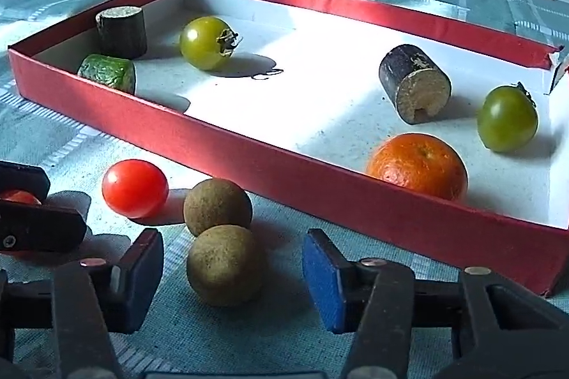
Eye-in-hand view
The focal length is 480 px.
Which one is closer to the lens, the red-walled tray or the brown round fruit near (225, 257), in this image?
That would be the brown round fruit.
Could you tell me whether the brown round fruit near (225, 257) would fit into a gap 0.016 metres wide? (Y/N)
N
